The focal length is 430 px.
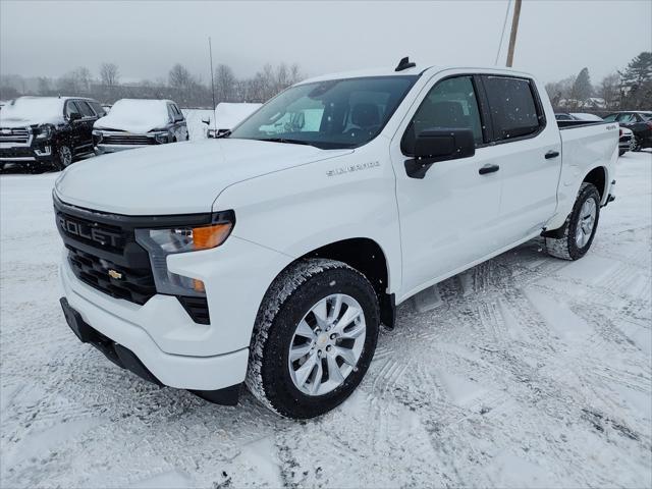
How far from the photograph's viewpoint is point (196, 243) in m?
1.74

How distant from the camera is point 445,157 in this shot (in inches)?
95.7

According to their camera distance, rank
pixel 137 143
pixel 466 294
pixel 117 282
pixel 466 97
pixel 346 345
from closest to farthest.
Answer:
pixel 117 282
pixel 346 345
pixel 466 97
pixel 466 294
pixel 137 143

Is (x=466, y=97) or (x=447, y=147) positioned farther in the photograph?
(x=466, y=97)

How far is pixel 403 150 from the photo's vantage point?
2443mm

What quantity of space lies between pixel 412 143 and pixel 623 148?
14085mm

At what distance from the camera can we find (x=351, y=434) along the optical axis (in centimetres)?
218

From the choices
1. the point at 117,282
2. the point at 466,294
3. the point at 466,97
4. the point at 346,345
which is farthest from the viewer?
the point at 466,294

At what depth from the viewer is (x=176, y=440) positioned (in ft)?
7.02

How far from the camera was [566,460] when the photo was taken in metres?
2.00

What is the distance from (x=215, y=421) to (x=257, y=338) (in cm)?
65

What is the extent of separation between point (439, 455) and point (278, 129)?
2.21m

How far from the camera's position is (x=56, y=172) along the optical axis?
1009cm

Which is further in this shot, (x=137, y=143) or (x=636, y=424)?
(x=137, y=143)

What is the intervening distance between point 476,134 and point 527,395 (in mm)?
1714

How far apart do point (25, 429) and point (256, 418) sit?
3.81 feet

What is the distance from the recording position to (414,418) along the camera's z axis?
2.28 m

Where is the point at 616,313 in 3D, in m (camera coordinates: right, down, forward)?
(2.35, 0.56, 3.48)

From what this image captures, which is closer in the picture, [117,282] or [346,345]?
[117,282]

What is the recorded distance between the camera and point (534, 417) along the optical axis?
2.28 m

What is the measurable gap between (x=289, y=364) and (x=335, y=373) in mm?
354

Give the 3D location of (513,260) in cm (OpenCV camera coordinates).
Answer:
(206, 17, 471)

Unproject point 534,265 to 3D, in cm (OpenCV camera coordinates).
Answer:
(219, 22, 454)
